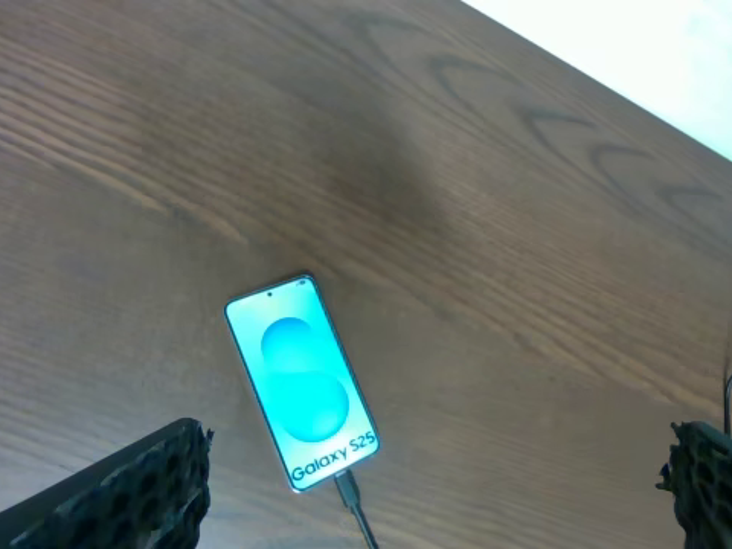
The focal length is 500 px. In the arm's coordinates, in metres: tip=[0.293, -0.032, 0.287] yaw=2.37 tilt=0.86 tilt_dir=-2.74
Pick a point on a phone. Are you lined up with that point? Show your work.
Phone: at (293, 357)
Going straight down, the gripper lands at: (266, 440)
Error right in the image ~ 0.011 m
Error up in the image ~ 0.059 m
Image right, in the arm's axes = (cos(yaw), sin(yaw)) = (cos(2.37), sin(2.37)) = (-0.717, 0.697)
Image up, in the arm's axes = (-sin(yaw), cos(yaw)) = (-0.697, -0.717)
Move = error right * image right + error up * image up = 0.011 * (-0.717, 0.697) + 0.059 * (-0.697, -0.717) = (-0.049, -0.035) m
Goal = tip + move = (0.293, -0.032) + (-0.049, -0.035) = (0.244, -0.067) m
Distance to move = sqrt((-0.049)**2 + (-0.035)**2) = 0.060 m
Lined up (within 0.02 m)? 0.060 >= 0.02, so no
